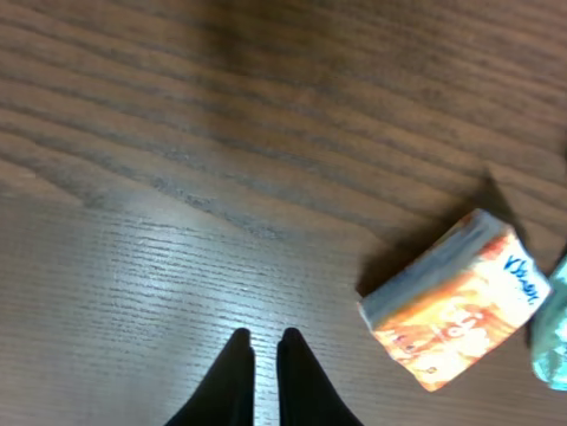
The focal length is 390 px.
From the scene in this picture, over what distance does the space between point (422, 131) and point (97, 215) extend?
0.498 ft

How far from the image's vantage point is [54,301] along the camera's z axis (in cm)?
17.8

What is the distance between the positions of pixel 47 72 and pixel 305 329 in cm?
16.6

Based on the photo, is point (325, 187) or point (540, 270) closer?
point (325, 187)

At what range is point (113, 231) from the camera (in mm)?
172

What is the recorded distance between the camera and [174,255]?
0.586ft

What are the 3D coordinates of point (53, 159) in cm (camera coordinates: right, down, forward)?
(-9.9, -2.3, 16.0)

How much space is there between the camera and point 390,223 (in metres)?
0.187

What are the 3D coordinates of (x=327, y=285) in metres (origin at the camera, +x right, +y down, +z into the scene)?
(0.022, 0.036, 0.193)

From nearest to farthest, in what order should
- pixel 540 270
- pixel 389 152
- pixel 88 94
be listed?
pixel 88 94
pixel 389 152
pixel 540 270

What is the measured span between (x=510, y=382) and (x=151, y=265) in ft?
0.690

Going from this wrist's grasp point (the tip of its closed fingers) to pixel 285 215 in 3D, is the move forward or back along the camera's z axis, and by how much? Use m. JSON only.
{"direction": "forward", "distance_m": 0.085}

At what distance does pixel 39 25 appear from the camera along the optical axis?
0.478 ft

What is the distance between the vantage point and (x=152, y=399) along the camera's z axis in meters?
0.200

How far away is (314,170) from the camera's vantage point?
0.575ft

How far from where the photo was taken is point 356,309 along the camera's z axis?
198 mm

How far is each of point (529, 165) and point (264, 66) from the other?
0.438 feet

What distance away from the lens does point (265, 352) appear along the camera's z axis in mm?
200

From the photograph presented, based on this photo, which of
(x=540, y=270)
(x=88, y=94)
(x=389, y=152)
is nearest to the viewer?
(x=88, y=94)

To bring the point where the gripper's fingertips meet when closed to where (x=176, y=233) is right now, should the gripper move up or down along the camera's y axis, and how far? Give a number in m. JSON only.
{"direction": "up", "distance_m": 0.024}

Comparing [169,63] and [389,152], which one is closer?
[169,63]

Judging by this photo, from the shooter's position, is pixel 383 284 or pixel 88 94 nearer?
pixel 88 94

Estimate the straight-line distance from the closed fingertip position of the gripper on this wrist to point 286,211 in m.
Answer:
0.091

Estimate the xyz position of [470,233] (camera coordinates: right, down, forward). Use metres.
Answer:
(0.084, 0.009, 0.177)

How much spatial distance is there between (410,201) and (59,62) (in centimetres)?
16.4

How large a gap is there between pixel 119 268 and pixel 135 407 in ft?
0.268

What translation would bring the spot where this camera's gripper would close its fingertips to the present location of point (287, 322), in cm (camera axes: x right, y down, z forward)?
(0.7, 2.2, 10.1)
